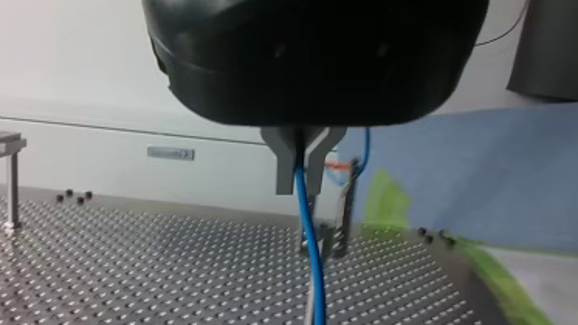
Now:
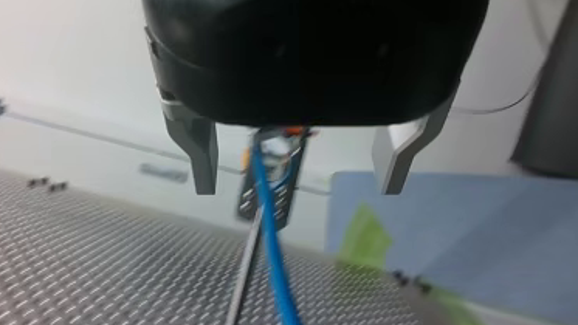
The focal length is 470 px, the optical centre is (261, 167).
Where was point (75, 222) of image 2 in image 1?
[115, 236]
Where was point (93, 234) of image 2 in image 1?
[136, 247]
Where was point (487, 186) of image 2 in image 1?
[490, 121]
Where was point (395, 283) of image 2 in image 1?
[422, 242]
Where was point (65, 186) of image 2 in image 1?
[91, 194]
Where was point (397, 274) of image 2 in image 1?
[421, 232]
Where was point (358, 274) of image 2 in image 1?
[386, 239]
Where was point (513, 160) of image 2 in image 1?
[510, 89]
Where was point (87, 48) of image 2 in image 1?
[70, 36]
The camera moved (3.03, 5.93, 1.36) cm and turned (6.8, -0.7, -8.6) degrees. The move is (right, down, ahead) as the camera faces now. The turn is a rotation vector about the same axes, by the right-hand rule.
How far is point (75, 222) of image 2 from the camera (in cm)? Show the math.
Same point in image 1: (115, 236)
Lens distortion: small
Corrected for the turn = (115, 236) rotated by (-6.8, 0.7, 8.6) degrees = (105, 271)
Parallax in y = 271 − 222 = 49 px
Pixels from centre = 271 − 167 = 104 px
Depth = (focal length × move down − pixels from centre × move ahead) ÷ parallax = (470 × 5.93 − 104 × 1.36) ÷ 49 = (2787.1 − 141.44) ÷ 49 = 2645.66 ÷ 49 = 54.0 cm
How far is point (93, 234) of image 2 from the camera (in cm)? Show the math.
Same point in image 1: (136, 247)
Lens distortion: small
Corrected for the turn = (136, 247) rotated by (-6.8, 0.7, 8.6) degrees = (124, 285)
Parallax in y = 285 − 234 = 51 px
Pixels from centre = 285 − 167 = 118 px
Depth = (focal length × move down − pixels from centre × move ahead) ÷ parallax = (470 × 5.93 − 118 × 1.36) ÷ 51 = (2787.1 − 160.48) ÷ 51 = 2626.62 ÷ 51 = 51.5 cm
